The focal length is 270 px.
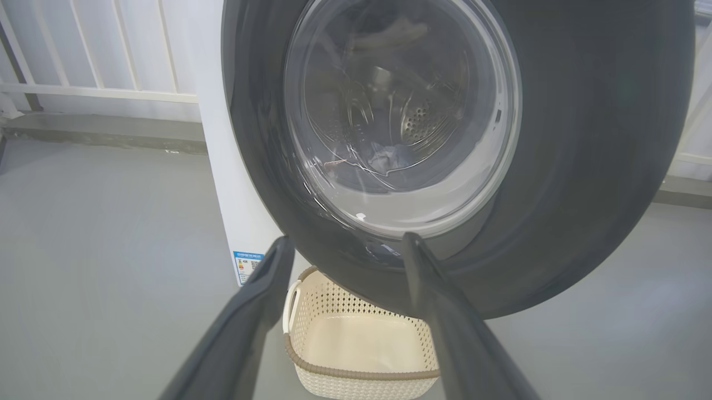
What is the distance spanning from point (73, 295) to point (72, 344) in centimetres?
13.0

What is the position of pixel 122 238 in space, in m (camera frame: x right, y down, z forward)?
(-0.636, 0.123, 0.716)

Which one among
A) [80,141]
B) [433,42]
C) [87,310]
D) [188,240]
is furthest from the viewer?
[80,141]

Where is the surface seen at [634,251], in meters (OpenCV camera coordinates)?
(0.929, 0.196, 0.869)

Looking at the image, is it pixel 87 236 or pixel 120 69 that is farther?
pixel 120 69

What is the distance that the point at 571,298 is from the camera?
68.3cm

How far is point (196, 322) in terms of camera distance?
55.3cm

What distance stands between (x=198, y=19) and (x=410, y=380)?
1.945 ft

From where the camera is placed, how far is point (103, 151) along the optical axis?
1.063 metres

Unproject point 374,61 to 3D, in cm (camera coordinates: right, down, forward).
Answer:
(2.5, -18.9, 38.8)

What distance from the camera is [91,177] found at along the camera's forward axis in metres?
0.912

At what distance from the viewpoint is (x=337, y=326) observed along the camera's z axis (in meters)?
0.588

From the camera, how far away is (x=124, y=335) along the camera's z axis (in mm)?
514

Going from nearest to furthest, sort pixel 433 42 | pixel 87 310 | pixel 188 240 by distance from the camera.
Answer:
pixel 433 42 < pixel 87 310 < pixel 188 240

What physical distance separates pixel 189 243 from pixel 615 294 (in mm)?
1164

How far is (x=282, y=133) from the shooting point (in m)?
0.422

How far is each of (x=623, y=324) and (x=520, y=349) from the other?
306 millimetres

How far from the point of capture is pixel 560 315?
636mm

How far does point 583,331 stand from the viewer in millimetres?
597

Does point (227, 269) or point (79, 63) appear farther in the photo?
point (79, 63)

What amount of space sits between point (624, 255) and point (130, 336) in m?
1.363

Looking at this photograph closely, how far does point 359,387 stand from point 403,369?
15.7cm

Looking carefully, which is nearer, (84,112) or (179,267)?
(179,267)
